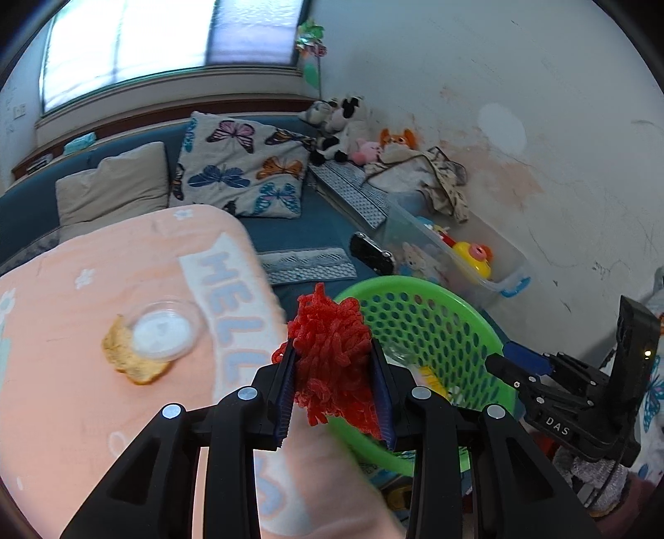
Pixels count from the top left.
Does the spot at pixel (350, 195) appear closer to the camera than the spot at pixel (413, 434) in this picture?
no
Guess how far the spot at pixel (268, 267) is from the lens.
approximately 78.7 cm
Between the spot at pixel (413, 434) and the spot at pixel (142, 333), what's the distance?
approximately 29.5 cm
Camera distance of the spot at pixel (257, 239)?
approximately 88.7 cm
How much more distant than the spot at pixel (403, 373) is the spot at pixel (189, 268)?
approximately 23.4 cm
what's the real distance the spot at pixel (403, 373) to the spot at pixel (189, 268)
approximately 33.0 cm
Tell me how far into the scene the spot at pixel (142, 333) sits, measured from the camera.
approximately 23.1 cm
